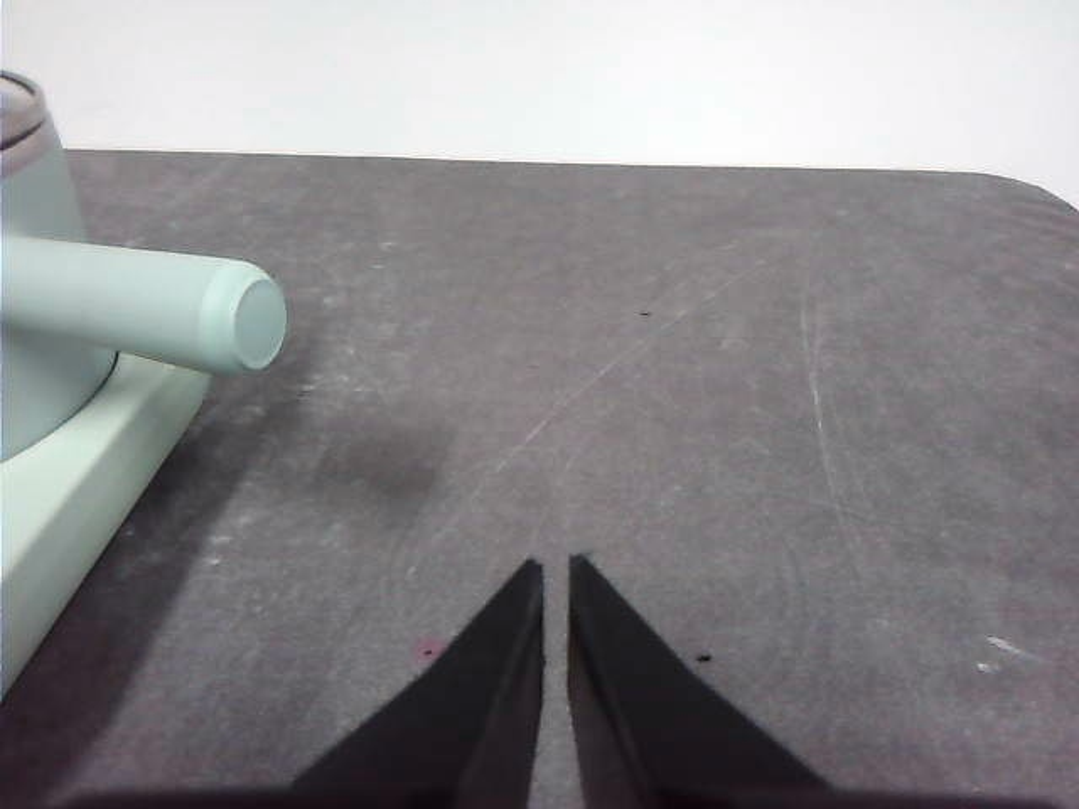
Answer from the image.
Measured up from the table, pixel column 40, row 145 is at 13.8 cm.
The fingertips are 11.7 cm off the table.
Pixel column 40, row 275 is 11.6 cm above the table.
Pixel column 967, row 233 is 0.0 cm above the table.
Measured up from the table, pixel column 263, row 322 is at 10.7 cm.
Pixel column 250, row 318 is 11.2 cm above the table.
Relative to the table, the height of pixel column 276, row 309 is 10.8 cm.
